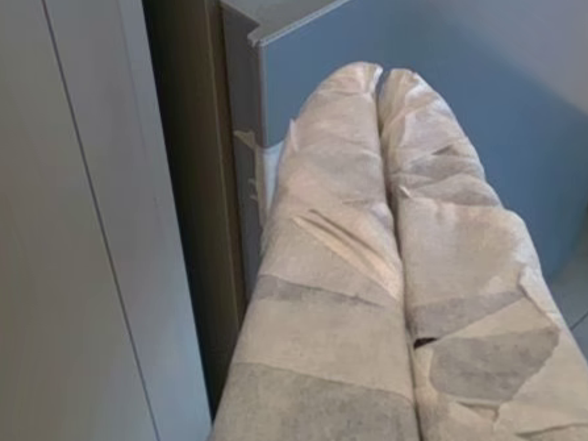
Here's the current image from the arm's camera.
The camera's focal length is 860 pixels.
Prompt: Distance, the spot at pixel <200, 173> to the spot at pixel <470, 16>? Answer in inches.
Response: The distance is about 10.7in.

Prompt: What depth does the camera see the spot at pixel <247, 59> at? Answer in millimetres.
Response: 592mm.

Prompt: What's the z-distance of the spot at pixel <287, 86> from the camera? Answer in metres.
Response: Estimated at 0.612m.

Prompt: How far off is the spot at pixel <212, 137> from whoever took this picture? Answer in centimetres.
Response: Depth: 69.7cm.

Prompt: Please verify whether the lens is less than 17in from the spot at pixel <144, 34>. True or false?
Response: false

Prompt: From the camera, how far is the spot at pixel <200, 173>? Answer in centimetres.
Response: Its depth is about 74.8cm.

